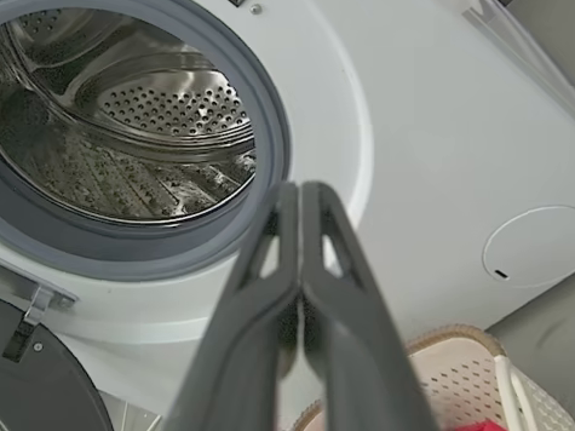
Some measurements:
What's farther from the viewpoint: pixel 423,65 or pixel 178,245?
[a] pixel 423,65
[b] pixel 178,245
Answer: b
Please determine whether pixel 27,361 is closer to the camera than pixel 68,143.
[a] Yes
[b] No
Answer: a
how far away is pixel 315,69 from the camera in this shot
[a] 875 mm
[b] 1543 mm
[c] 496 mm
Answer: c
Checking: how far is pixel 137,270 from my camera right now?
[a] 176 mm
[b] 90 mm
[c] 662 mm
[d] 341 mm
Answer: c
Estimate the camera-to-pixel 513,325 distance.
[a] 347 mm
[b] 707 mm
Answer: b
